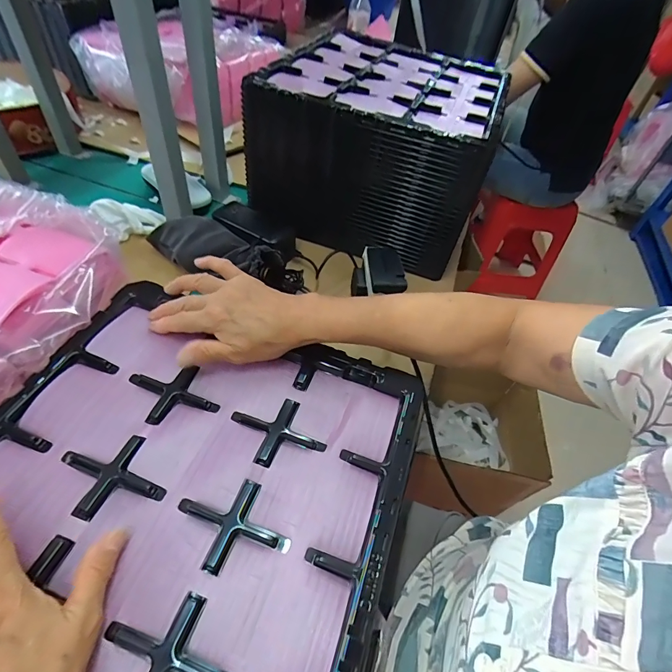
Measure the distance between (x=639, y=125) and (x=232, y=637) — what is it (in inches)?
112.20

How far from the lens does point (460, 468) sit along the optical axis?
678 mm

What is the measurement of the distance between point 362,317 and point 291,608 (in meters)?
0.241

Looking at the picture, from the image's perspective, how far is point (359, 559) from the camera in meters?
0.285

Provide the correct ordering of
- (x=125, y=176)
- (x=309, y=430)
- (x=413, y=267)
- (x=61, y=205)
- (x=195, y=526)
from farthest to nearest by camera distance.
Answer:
1. (x=125, y=176)
2. (x=413, y=267)
3. (x=61, y=205)
4. (x=309, y=430)
5. (x=195, y=526)

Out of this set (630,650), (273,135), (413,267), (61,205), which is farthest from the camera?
(413,267)

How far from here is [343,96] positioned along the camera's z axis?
0.515 metres

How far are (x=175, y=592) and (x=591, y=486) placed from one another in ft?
0.948

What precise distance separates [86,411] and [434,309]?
13.09 inches

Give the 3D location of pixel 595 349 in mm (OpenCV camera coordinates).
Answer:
(197, 11, 287)

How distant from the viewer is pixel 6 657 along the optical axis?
0.652ft

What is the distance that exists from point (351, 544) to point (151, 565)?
0.145 m

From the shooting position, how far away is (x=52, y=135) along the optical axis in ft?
2.297

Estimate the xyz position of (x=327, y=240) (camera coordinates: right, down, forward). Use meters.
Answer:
(-0.015, -0.158, 0.624)

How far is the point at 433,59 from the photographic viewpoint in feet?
2.188

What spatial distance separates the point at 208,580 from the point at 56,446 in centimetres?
16.8

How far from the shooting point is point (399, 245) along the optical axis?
59.0cm

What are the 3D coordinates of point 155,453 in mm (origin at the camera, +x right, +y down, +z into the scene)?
(-152, 98, 317)

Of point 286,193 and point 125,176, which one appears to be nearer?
point 286,193

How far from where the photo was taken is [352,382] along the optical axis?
38.6cm

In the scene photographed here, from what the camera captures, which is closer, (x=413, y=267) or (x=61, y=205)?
(x=61, y=205)

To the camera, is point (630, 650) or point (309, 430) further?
point (309, 430)

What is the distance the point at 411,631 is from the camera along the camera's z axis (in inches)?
14.06
